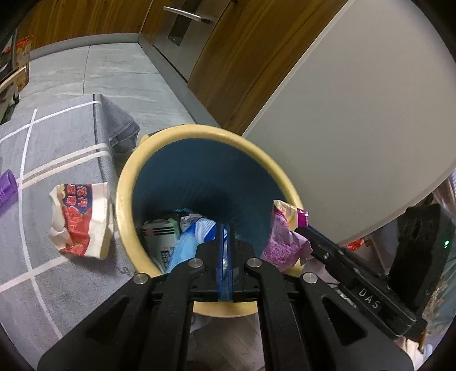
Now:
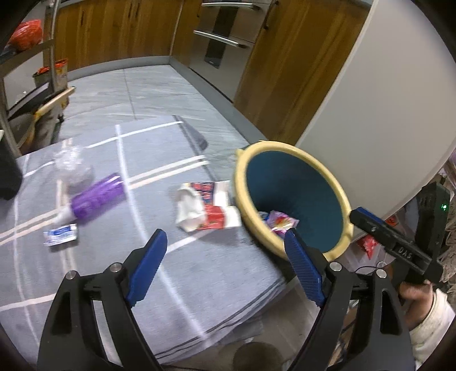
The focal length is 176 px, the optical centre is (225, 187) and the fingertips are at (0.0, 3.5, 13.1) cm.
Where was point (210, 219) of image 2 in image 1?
[74, 239]
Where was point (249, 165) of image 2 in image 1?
[151, 159]
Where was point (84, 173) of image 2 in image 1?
out of view
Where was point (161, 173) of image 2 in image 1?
[52, 168]
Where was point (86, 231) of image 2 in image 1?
out of view
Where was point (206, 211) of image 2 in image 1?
[69, 227]
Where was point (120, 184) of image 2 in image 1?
[10, 184]
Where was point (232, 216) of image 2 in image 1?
[95, 239]
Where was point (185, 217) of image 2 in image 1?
[49, 233]
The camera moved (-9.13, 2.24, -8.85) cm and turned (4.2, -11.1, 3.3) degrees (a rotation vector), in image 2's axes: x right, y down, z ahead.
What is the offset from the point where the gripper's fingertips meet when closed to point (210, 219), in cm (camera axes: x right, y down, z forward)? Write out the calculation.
Same point in image 1: (74, 239)
Lens distortion: too large to triangulate
Depth by eye: about 21.8 cm
Right of the camera = (x - centre x) * depth / focal length = (210 - 225) * 21.8 / 176 = -1.9 cm
Down from the camera = (y - centre y) * depth / focal length = (219 - 187) * 21.8 / 176 = 4.0 cm
From the fingertips = (right, down, depth) - fingertips = (-1.9, 4.0, 21.8) - (0.0, 3.5, 13.1) = (-1.9, 0.5, 8.7) cm
If I closed now, would that point be between the fingertips? no
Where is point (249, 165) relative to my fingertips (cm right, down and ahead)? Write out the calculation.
Same point in image 1: (151, 159)
Lens distortion: small
With the camera's turn undone = (151, 159) rotated by (-4.2, 11.1, -3.3) degrees = (188, 176)
Disparity in x = 188 - 249 = -61 px
Pixels from centre = 188 - 225 = -37 px
Depth = (focal length * move right - pixels from centre * move ahead) / disparity = (176 * (-9.13) - (-37) * (-8.85)) / (-61) = (-1606.88 - 327.45) / (-61) = -1934.33 / (-61) = 31.7 cm
Right of the camera = (x - centre x) * depth / focal length = (249 - 225) * 31.7 / 176 = 4.3 cm
Down from the camera = (y - centre y) * depth / focal length = (165 - 187) * 31.7 / 176 = -4.0 cm
From the fingertips = (right, down, depth) - fingertips = (4.3, -4.0, 31.7) - (0.0, 3.5, 13.1) = (4.3, -7.5, 18.6) cm
If I closed now, would that point be between the fingertips? no
